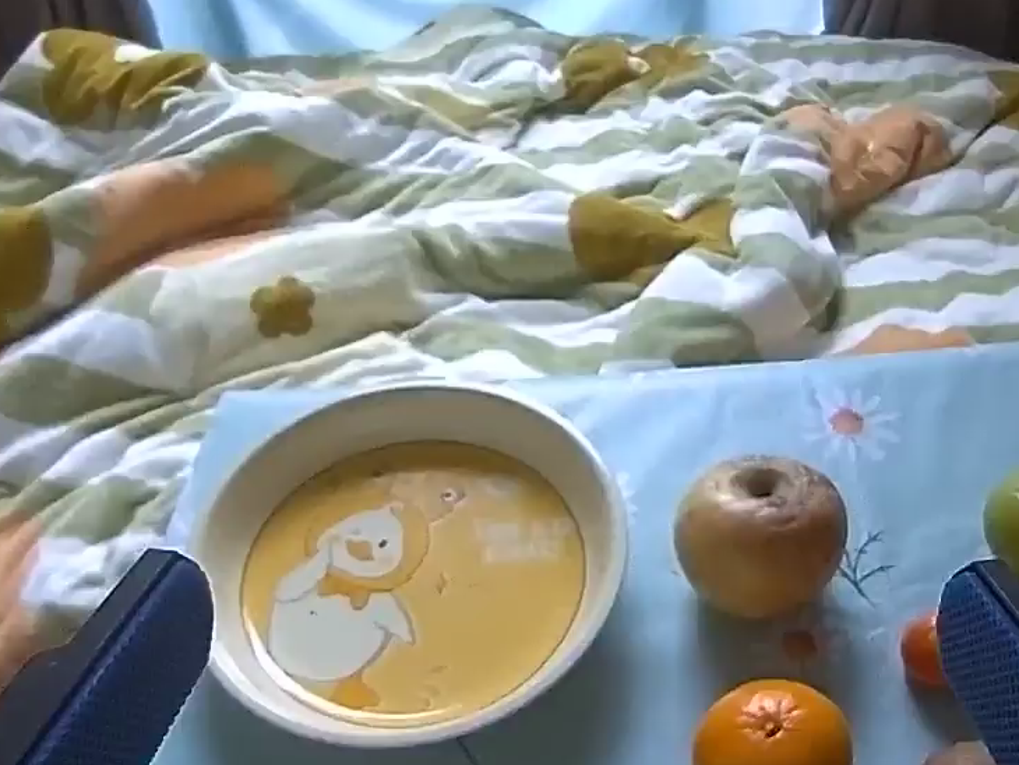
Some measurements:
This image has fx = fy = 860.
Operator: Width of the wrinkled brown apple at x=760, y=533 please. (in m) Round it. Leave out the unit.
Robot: 0.07
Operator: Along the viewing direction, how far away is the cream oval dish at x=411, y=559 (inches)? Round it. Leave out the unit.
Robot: 15
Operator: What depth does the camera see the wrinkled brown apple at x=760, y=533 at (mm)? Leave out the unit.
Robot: 321
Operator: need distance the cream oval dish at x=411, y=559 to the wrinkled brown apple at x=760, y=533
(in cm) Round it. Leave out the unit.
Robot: 16
